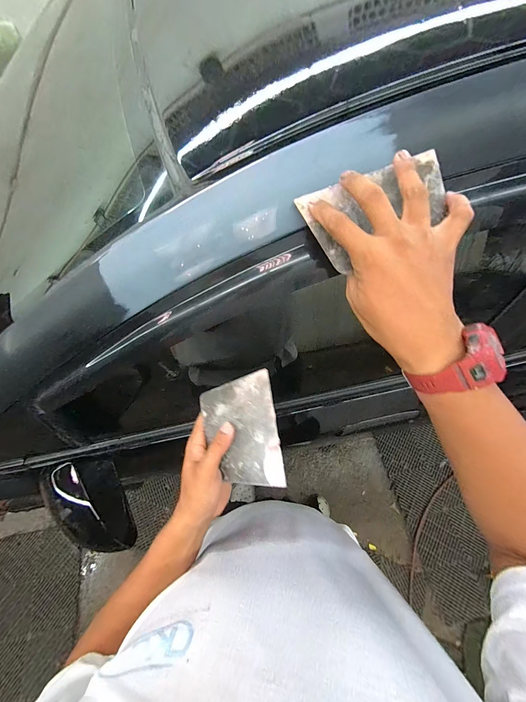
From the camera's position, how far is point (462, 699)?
204mm

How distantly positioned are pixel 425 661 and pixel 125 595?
32.4 centimetres

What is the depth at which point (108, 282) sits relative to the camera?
0.349 m

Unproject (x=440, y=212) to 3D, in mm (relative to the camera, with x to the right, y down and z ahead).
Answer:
(173, -134, 276)

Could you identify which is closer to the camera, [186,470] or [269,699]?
[269,699]

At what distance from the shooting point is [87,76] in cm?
89.6

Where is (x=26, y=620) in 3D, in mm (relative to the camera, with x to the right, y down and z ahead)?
(-1036, 1181, 1246)

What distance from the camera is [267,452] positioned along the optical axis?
0.361 metres

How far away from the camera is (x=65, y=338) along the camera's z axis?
14.99 inches

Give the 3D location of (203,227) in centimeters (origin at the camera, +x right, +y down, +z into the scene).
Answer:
(-6.6, -13.7, 31.6)

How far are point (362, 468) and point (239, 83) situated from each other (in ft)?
5.246

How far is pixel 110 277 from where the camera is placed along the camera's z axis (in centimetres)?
34.7

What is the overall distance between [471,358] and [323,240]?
0.171 meters

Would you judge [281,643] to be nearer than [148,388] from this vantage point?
Yes

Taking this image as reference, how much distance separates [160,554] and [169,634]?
0.410ft

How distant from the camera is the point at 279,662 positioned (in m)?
0.211

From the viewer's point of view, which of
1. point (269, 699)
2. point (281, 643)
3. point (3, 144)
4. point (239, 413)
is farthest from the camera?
point (3, 144)

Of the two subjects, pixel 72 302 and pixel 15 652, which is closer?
pixel 72 302

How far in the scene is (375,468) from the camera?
1.432 meters

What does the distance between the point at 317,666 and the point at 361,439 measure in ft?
4.448

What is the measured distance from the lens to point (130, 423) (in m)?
0.737

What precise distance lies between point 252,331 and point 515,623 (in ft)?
2.096

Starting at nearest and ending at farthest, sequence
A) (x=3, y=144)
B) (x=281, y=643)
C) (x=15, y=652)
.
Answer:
(x=281, y=643), (x=3, y=144), (x=15, y=652)
